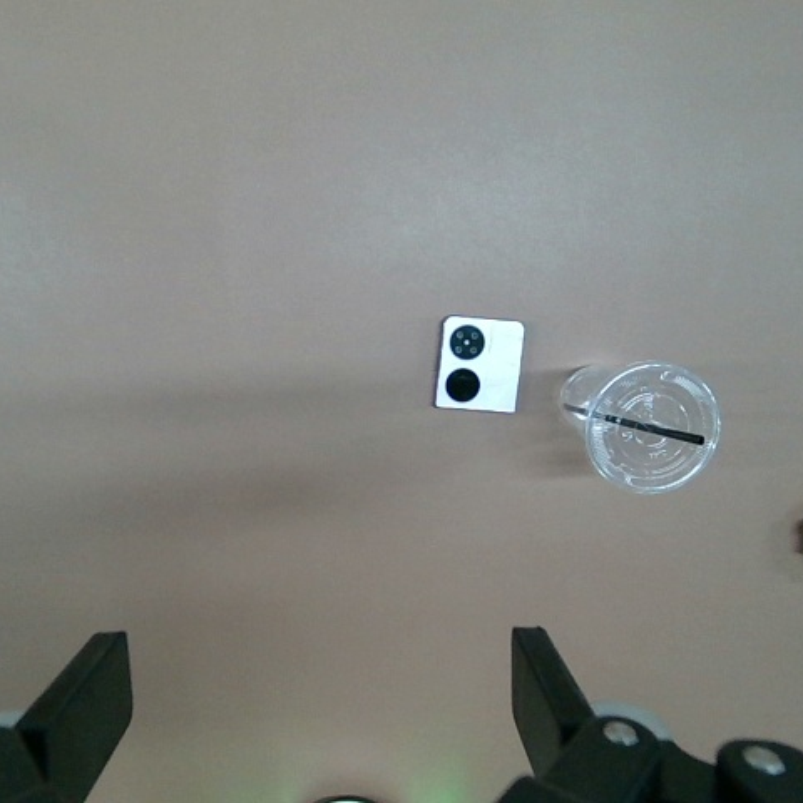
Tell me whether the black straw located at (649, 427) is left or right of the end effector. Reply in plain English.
I'm going with right.

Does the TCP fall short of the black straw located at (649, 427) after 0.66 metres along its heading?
No

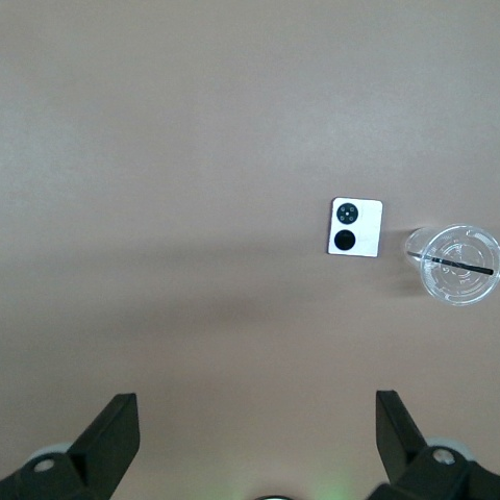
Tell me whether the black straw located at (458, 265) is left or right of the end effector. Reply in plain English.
I'm going with right.

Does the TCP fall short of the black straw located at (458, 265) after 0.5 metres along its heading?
No

